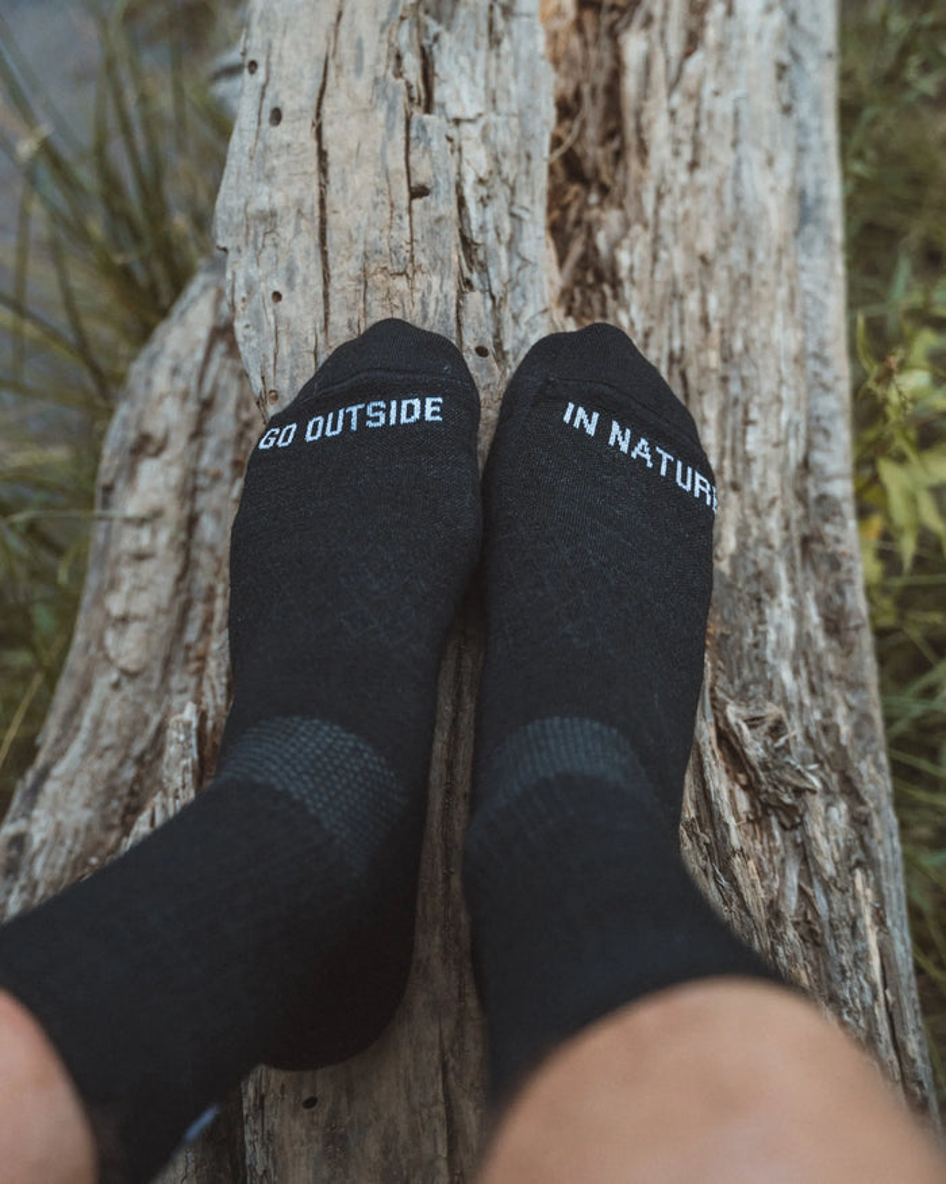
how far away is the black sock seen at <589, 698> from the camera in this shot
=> 56.7 cm
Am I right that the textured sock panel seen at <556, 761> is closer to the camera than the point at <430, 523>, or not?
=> yes
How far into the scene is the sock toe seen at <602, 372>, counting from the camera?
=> 67.0 cm
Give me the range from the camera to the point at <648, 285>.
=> 71.8 cm
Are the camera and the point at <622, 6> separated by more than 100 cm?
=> no
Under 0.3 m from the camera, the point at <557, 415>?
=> no
